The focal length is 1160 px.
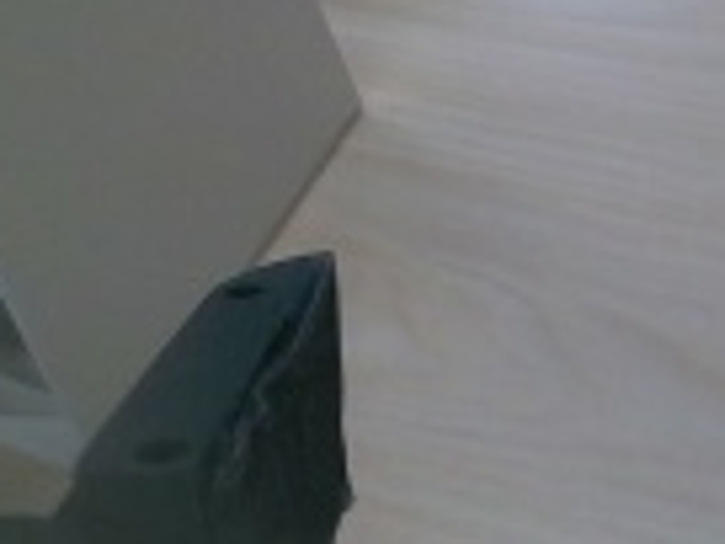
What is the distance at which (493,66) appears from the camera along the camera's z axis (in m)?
0.328

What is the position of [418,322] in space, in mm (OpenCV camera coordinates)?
(14, 12, 279)

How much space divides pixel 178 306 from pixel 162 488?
0.219 m

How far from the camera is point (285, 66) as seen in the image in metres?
0.303

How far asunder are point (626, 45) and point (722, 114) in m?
0.041

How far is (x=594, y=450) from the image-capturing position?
0.796ft

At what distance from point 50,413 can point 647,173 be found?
154 mm

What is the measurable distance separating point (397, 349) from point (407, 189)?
51 millimetres

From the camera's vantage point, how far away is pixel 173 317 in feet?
0.936

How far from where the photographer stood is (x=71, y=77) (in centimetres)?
24.7

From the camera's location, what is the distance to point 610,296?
0.266 metres

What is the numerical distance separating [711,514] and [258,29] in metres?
0.158

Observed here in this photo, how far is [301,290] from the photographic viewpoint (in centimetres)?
9.6

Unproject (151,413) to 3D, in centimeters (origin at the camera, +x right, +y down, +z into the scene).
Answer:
(-1.3, 0.9, 7.8)

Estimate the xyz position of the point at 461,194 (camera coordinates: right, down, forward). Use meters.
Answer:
(0.027, -0.020, 0.302)

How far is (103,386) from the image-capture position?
0.892ft

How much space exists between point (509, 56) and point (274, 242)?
86mm

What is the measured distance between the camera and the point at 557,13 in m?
0.333
